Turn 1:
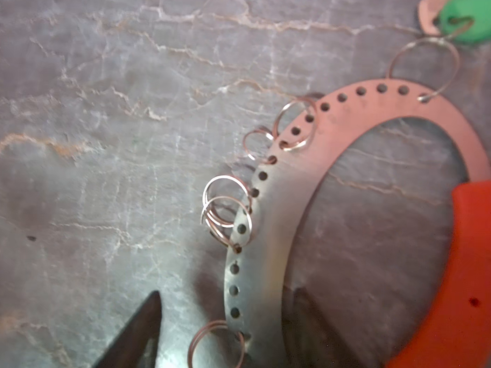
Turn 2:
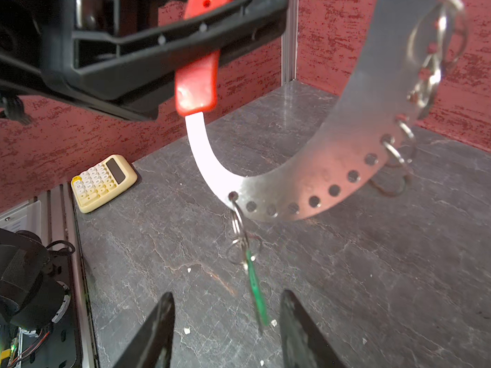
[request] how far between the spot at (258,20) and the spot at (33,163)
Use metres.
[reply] 0.635 meters
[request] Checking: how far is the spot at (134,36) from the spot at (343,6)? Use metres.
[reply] 0.665 meters
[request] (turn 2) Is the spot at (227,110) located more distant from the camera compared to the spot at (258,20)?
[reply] yes
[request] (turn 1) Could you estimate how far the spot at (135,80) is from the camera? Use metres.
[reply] 0.140 meters
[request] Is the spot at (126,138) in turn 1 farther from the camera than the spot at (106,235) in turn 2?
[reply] no
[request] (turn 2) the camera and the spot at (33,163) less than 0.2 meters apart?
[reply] no
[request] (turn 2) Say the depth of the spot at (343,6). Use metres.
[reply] 0.570 meters
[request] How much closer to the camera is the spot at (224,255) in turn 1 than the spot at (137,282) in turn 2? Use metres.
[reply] 0.255 meters
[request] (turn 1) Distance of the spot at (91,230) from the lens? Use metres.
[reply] 0.128 meters
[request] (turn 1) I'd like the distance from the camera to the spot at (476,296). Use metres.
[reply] 0.091 meters
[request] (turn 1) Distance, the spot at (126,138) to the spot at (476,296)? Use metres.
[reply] 0.168 meters
